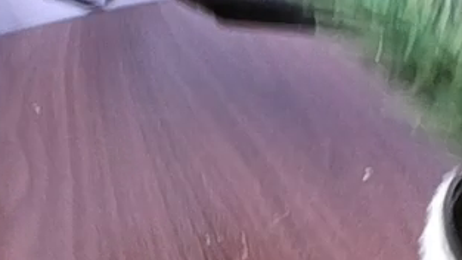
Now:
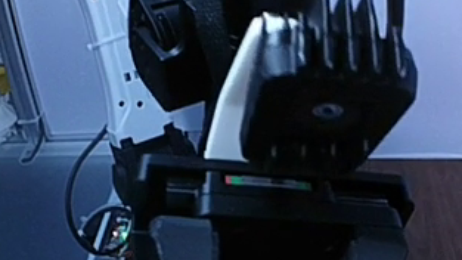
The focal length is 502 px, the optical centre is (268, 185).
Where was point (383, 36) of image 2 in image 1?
moved
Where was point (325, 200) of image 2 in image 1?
moved
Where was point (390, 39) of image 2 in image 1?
moved
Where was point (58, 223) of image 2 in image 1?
out of view
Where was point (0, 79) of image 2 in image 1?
out of view
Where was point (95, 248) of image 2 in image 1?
out of view
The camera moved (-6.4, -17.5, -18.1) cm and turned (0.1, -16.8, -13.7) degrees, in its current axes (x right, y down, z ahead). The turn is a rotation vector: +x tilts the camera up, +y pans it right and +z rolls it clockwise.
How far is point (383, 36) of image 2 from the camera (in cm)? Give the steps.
Match in image 1: it moved, so can't triangulate
Estimated depth ≈ 10.0 cm
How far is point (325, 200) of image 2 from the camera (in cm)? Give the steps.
Match in image 1: it moved, so can't triangulate
Estimated depth ≈ 16.8 cm
